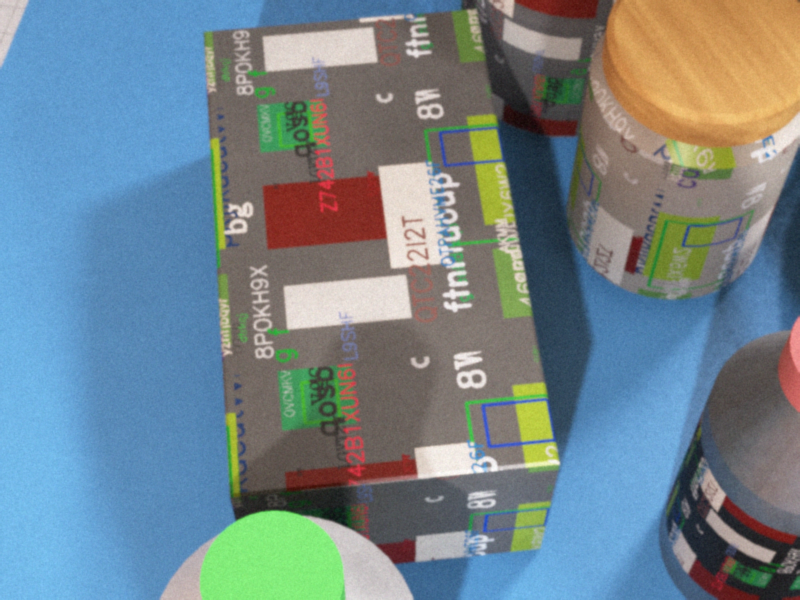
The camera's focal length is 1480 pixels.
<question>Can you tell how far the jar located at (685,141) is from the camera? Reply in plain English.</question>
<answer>The jar located at (685,141) sits 43.0 centimeters from the camera.</answer>
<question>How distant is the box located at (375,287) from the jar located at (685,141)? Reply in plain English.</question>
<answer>The 3D distance between the jar located at (685,141) and the box located at (375,287) comes to 10.0 centimeters.</answer>
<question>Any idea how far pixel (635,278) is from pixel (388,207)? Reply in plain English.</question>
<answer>distance from pixel (635,278) to pixel (388,207) is roughly 9.6 centimeters</answer>
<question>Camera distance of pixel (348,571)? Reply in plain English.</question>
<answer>The estimated depth of pixel (348,571) from the camera is 33.2 centimeters.</answer>
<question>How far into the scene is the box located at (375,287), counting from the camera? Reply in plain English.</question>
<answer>Looking through the camera, the box located at (375,287) is about 43.2 centimeters away.</answer>
